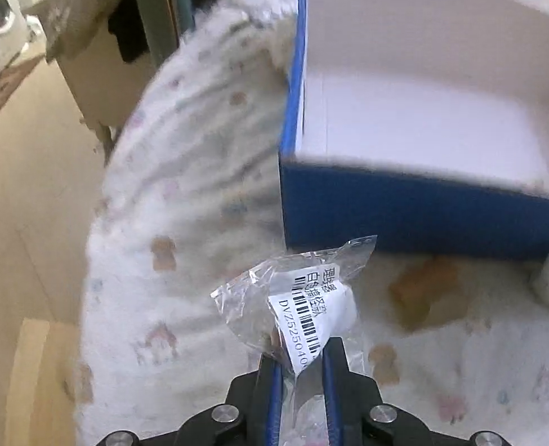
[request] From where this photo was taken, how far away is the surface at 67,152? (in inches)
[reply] It's 42.8 inches away.
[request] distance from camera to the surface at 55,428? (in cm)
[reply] 47.2 centimetres from the camera.
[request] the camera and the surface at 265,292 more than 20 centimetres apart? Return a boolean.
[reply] false
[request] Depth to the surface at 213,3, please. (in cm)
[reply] The depth is 53.1 centimetres.
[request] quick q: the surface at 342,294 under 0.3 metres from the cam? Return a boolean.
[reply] true
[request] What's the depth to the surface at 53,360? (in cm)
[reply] About 54.8 centimetres from the camera.
